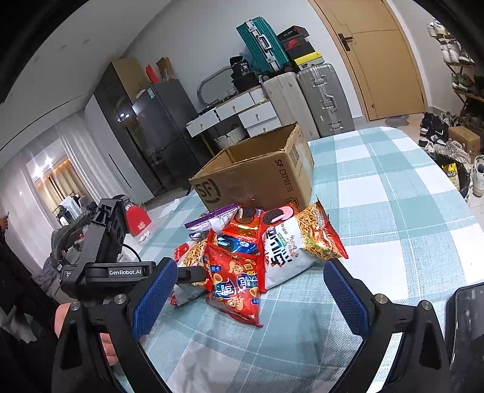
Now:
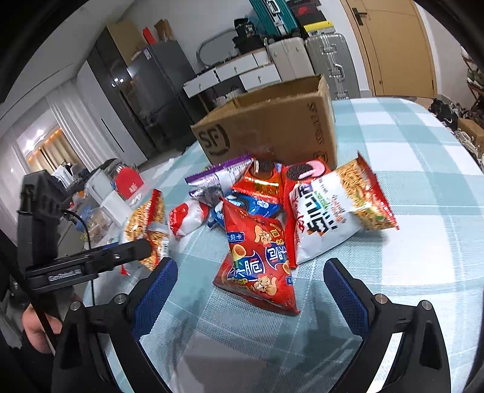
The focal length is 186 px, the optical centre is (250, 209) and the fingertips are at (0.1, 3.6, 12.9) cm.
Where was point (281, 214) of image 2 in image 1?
[259, 251]
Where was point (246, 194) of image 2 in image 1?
[231, 237]
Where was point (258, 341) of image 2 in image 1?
[233, 345]
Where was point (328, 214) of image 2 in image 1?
[285, 251]
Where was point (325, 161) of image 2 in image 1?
[295, 205]
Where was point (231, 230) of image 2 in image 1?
[212, 264]
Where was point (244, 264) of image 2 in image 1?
[221, 287]
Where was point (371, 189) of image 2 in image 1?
[321, 228]
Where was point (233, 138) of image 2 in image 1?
[223, 189]
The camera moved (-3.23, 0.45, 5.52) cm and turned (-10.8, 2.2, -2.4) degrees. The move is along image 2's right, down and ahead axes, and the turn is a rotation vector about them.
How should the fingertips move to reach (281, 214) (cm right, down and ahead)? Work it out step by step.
Match in image 1: (259, 251)
Lens distortion: small
Without the rotation = (259, 251) rotated by (10.8, -2.2, 2.4) degrees = (251, 215)
Parallax in x = 251 - 281 = -30 px
Pixels from centre = 251 - 250 = 1 px
Depth = (focal length × move right - pixels from centre × move ahead) / parallax = (186 × (-3.23) - 1 × 5.52) / (-30) = (-600.78 - 5.52) / (-30) = -606.3 / (-30) = 20.2 cm
Right of the camera = (x - centre x) × depth / focal length = (281 - 250) × 20.2 / 186 = 3.4 cm
Down from the camera = (y - centre y) × depth / focal length = (214 - 209) × 20.2 / 186 = 0.5 cm
Offset = (right, down, depth) - fingertips = (3.4, 0.5, 20.2) - (0.1, 3.6, 12.9) = (3.3, -3.1, 7.3) cm
Would the fingertips close on that exact spot? no
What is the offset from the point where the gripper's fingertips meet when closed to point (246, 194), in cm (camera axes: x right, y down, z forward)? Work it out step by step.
Match in image 1: (231, 237)
Lens distortion: small
Without the rotation = (231, 237) rotated by (10.8, -2.2, 2.4) degrees = (224, 201)
Parallax in x = 224 - 246 = -22 px
Pixels from centre = 224 - 250 = -26 px
Depth = (focal length × move right - pixels from centre × move ahead) / parallax = (186 × (-3.23) - (-26) × 5.52) / (-22) = (-600.78 - (-143.52)) / (-22) = -457.26 / (-22) = 20.8 cm
Right of the camera = (x - centre x) × depth / focal length = (246 - 250) × 20.8 / 186 = -0.4 cm
Down from the camera = (y - centre y) × depth / focal length = (194 - 209) × 20.8 / 186 = -1.7 cm
Offset = (right, down, depth) - fingertips = (-0.4, -1.7, 20.8) - (0.1, 3.6, 12.9) = (-0.5, -5.3, 7.9) cm
Would the fingertips close on that exact spot? no
